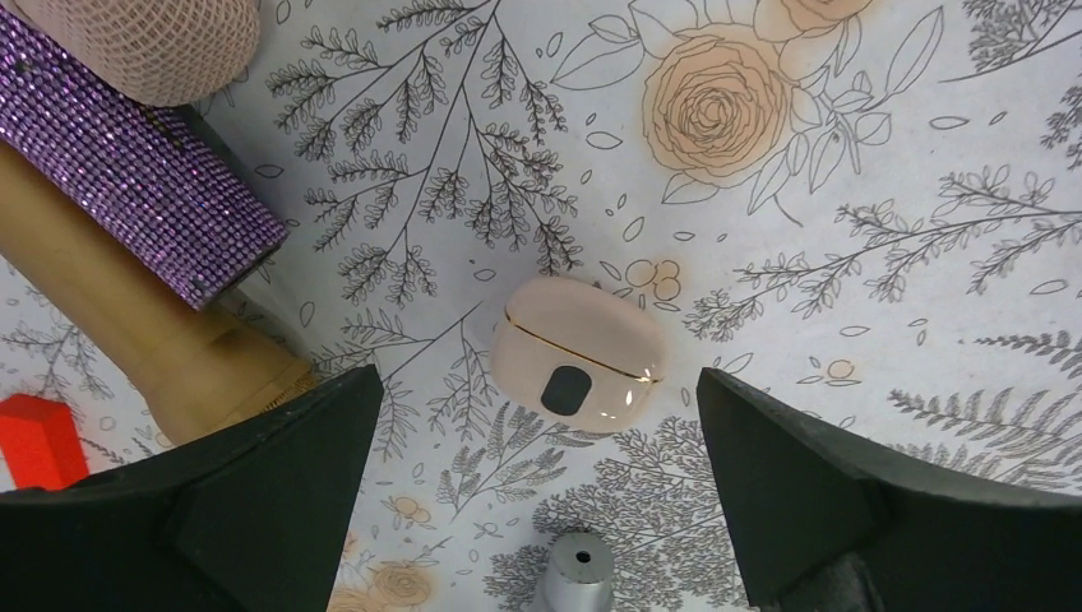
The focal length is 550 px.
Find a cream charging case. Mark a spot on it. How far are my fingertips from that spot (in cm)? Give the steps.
Where the fingertips would meet: at (535, 381), depth: about 14.9 cm
Cream charging case: at (579, 353), depth: about 16.0 cm
Ahead = object depth - fingertip depth = 16.0 - 14.9 = 1.1 cm
Right of the fingertips: about 1.3 cm
Down from the fingertips: about -0.7 cm
Straight-line distance = sqrt(ahead^2 + right^2 + down^2) = sqrt(1.1^2 + 1.3^2 + (-0.7)^2) = 1.8 cm
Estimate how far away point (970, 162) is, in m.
0.144
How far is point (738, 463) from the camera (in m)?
0.118
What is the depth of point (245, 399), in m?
0.171
